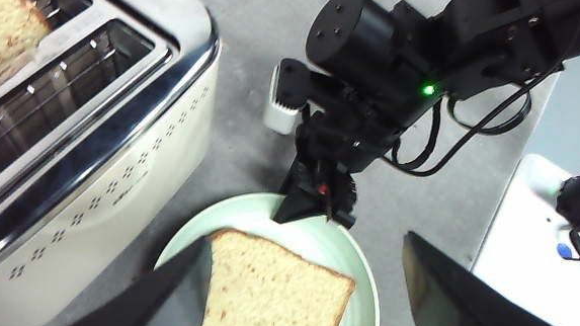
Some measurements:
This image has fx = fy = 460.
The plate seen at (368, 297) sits 13.4in from the gripper's fingertips.
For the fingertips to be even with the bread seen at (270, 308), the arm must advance 8.9in.
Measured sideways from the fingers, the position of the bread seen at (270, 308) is 1.4in to the left.
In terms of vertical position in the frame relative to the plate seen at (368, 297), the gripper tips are further up.
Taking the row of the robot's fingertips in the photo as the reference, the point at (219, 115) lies above it.
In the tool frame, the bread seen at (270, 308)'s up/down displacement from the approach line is 8.5in down.
